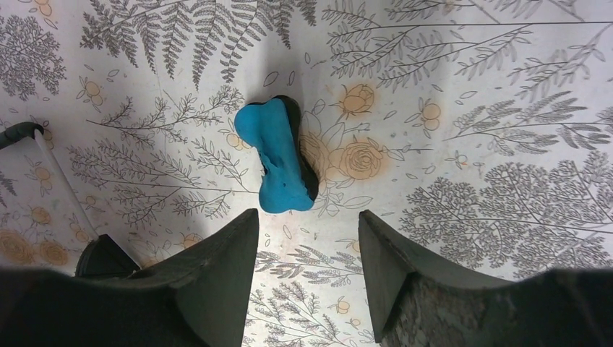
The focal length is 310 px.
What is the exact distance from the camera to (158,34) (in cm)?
19.5

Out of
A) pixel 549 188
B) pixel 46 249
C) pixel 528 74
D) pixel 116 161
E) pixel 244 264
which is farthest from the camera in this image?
pixel 46 249

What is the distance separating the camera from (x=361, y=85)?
0.617 feet

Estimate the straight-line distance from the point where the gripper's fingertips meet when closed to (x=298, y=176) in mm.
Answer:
47

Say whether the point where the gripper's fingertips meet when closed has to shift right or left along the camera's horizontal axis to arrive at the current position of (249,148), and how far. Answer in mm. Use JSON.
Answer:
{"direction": "left", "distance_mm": 40}

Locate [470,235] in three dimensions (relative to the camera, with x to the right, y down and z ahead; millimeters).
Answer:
(111, 40, 215)

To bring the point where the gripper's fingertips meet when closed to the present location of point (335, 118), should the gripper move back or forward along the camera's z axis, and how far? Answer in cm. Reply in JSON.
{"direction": "forward", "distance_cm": 4.8}

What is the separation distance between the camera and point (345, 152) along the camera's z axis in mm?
206

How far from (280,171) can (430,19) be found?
0.120 metres

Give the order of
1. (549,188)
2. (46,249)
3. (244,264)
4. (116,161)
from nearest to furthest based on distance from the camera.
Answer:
1. (244,264)
2. (549,188)
3. (116,161)
4. (46,249)

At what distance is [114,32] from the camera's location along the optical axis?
198 millimetres

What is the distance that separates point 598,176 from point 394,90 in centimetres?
13.4

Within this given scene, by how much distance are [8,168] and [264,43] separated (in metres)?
0.241

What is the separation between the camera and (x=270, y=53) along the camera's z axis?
18.9 cm

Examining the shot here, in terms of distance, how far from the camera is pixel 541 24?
16.2cm

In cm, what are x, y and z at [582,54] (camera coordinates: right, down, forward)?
(14.5, -6.5, 16.5)

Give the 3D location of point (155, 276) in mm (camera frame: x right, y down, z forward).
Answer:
(-34, 22, 69)

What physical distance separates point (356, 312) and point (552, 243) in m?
0.149

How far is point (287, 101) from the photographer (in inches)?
7.56

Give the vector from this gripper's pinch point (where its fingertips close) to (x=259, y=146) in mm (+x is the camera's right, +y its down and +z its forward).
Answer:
(-30, -36, 42)

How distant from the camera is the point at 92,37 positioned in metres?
0.202

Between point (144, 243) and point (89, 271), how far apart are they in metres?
0.042

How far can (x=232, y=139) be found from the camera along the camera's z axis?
21.4 centimetres

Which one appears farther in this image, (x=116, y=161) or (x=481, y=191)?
(x=116, y=161)

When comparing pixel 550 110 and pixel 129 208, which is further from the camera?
pixel 129 208

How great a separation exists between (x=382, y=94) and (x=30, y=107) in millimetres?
253

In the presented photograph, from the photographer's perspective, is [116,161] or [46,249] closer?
[116,161]
